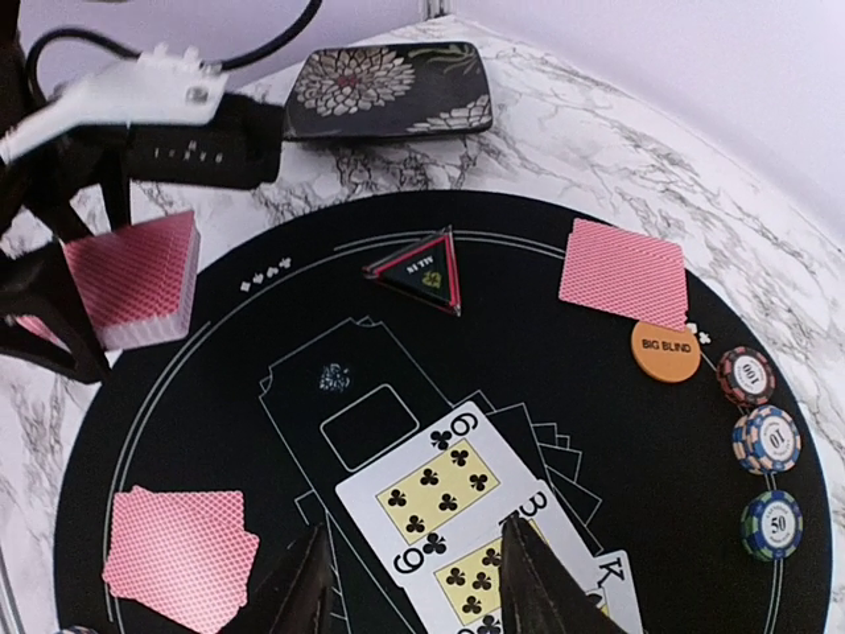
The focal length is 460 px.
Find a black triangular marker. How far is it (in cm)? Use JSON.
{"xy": [420, 270], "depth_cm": 29.2}
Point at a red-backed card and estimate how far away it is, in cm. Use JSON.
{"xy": [626, 274], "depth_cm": 28.8}
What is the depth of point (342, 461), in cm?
23.0
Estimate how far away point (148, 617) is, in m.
0.18
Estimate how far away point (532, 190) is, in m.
0.34
